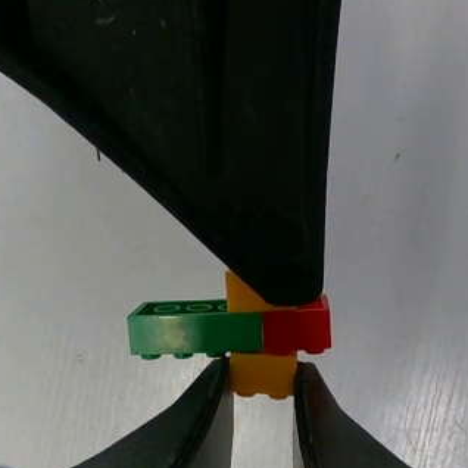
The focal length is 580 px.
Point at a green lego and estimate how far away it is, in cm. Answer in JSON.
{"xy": [181, 328], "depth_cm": 13.4}
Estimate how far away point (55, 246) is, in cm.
25.8
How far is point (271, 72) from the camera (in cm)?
10.3
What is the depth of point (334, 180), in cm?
25.3
